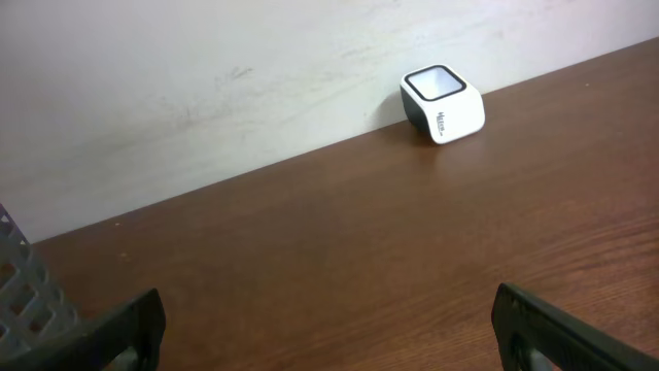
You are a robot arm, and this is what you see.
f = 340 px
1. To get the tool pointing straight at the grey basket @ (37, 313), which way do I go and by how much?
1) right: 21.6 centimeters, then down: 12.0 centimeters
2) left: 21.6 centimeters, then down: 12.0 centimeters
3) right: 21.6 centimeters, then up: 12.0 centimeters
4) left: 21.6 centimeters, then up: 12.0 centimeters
2
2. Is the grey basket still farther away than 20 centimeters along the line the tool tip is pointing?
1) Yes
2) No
2
